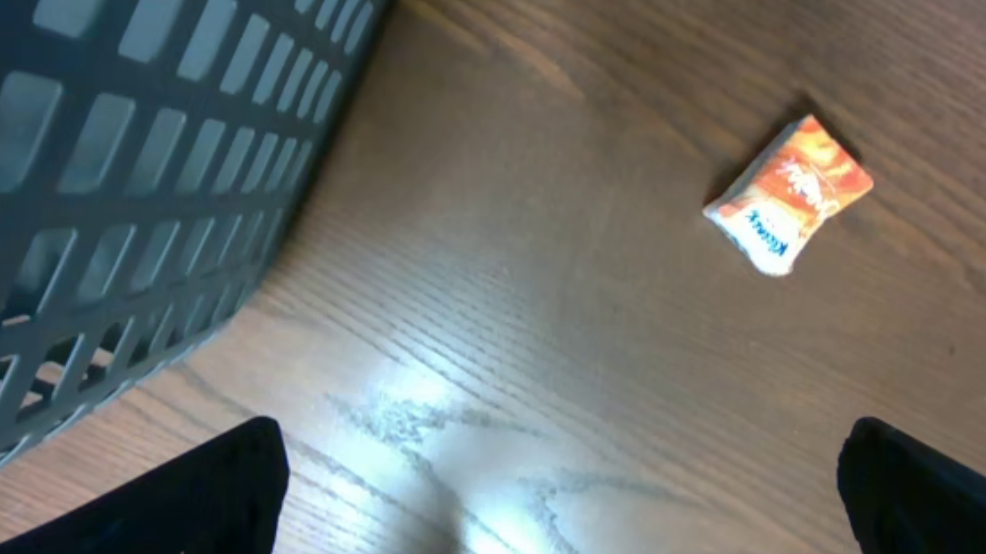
[request] left/right + up/down from the tool axis to the grey basket at [182, 31]
[reply] The move is 9.8 cm to the left and 5.6 cm up.
[request] How far left or right should I steer the arm to line up with the orange snack packet at [803, 180]?
[reply] For the orange snack packet at [803, 180]: 12.6 cm to the right.
[request] Find the depth of the grey basket at [182, 31].
[reply] Looks like 15.1 cm.
[request] How far does the camera sit from the orange snack packet at [803, 180]?
[reply] Roughly 29.8 cm.
